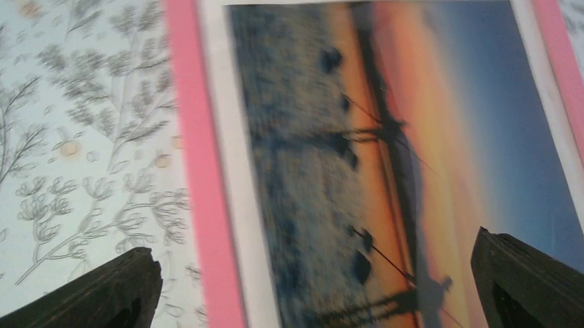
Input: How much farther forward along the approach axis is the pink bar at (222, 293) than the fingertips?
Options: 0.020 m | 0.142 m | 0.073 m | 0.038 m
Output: 0.073 m
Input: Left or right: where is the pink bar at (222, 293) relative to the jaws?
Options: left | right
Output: left
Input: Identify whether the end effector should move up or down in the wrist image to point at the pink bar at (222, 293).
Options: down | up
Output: down
